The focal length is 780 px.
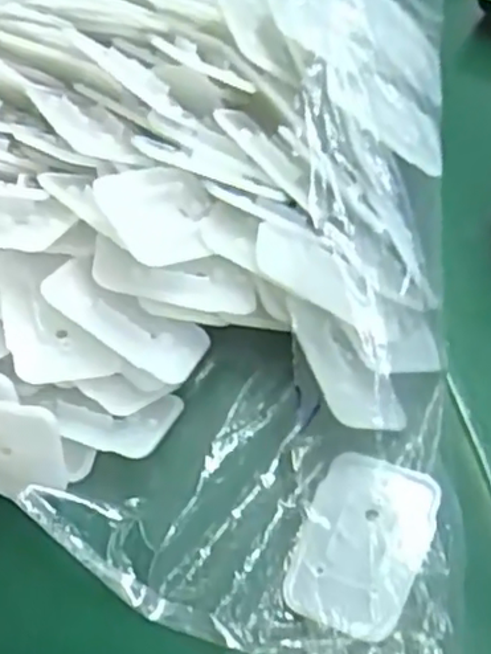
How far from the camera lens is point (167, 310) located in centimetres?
32.2

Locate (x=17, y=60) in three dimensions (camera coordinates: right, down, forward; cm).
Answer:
(-10.8, -12.6, 37.2)

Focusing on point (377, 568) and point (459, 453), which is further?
point (459, 453)

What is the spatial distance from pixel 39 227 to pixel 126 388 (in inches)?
3.06

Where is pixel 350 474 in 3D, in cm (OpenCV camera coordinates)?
(4.1, 5.9, 30.6)

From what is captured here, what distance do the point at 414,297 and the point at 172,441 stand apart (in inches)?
4.69

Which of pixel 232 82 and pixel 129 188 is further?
pixel 232 82

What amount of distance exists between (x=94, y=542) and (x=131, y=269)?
109 millimetres

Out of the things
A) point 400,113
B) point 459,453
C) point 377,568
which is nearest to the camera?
point 377,568

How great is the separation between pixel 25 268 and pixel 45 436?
79mm

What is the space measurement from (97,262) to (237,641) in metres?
0.155

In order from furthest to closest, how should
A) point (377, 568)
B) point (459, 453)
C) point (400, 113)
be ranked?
1. point (400, 113)
2. point (459, 453)
3. point (377, 568)

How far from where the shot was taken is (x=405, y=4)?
38.2cm

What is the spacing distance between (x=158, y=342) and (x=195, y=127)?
100 mm

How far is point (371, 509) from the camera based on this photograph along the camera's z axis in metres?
0.296

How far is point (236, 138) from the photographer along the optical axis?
0.348 meters

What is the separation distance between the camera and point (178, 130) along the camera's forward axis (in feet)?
1.135

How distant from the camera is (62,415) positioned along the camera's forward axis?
317 mm

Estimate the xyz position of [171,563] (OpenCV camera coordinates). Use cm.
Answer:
(-2.8, 8.9, 28.7)

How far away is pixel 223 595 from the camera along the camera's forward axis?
28.0 centimetres

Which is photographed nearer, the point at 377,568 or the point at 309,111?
the point at 377,568

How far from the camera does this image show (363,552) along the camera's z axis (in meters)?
0.287

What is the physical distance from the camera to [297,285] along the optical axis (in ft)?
1.072
